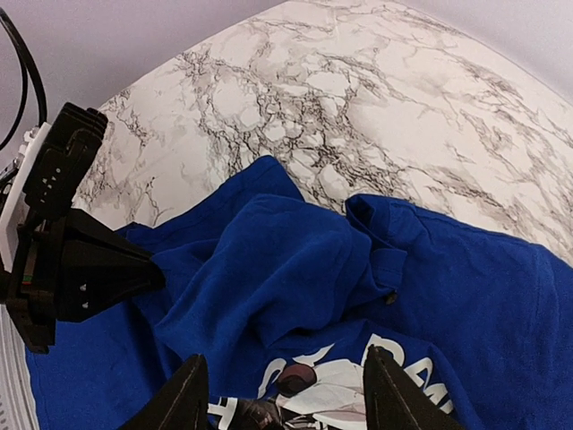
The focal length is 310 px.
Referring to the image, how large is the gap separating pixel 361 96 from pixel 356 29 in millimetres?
163

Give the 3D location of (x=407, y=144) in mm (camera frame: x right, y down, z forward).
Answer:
(125, -67, 279)

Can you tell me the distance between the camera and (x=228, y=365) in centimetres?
12.6

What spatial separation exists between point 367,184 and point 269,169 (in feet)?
0.30

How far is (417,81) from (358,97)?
0.08 meters

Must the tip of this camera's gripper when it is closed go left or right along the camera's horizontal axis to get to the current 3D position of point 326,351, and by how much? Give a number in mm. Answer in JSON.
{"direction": "right", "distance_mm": 29}

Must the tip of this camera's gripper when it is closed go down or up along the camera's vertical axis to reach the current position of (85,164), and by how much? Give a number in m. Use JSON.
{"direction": "up", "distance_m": 0.072}

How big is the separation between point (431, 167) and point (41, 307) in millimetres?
312

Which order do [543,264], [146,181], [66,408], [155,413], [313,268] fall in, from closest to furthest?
[155,413] → [313,268] → [543,264] → [66,408] → [146,181]

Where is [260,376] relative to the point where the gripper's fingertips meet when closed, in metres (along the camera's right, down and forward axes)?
(-0.012, 0.036, 0.057)

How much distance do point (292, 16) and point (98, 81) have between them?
0.36m

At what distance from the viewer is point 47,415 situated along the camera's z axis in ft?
0.69

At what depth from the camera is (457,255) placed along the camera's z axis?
213 millimetres

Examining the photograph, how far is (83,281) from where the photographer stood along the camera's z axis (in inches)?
6.06

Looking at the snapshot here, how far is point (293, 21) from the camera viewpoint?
1.452 feet

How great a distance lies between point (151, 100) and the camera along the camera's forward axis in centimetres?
41.1

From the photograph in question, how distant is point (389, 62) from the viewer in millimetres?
345

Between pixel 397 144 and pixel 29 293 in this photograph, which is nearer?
pixel 29 293

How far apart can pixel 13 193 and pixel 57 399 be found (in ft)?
0.83

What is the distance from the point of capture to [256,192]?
28.3 cm

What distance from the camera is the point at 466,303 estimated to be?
0.20 metres

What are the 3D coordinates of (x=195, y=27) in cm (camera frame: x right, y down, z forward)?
(-15.3, -33.9, 48.1)

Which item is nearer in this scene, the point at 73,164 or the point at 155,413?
the point at 155,413

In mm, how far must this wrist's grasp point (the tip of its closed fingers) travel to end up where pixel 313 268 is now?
63

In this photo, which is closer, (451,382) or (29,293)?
(29,293)

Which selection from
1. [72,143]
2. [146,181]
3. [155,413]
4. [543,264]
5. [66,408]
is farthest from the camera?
[146,181]

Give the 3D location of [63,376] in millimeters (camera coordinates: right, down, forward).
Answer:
(-219, 166, 229)
